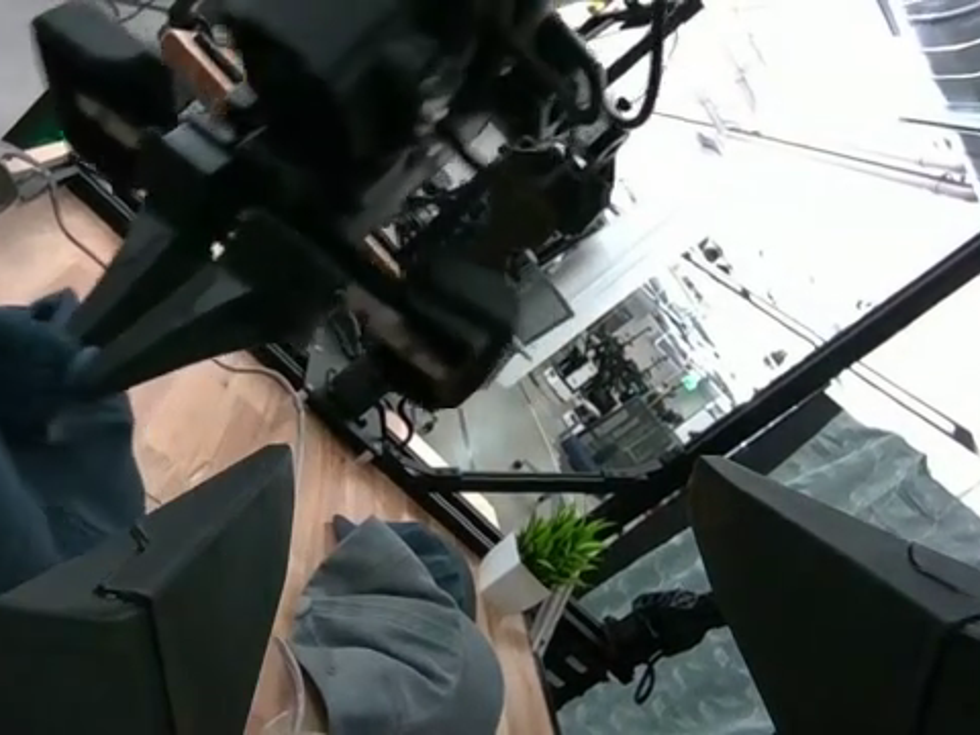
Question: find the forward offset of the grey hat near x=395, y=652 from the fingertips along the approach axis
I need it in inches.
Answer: roughly 11.2 in

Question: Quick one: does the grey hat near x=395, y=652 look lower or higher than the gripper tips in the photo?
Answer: lower

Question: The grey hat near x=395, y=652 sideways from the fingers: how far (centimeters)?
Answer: 5.8 cm to the left

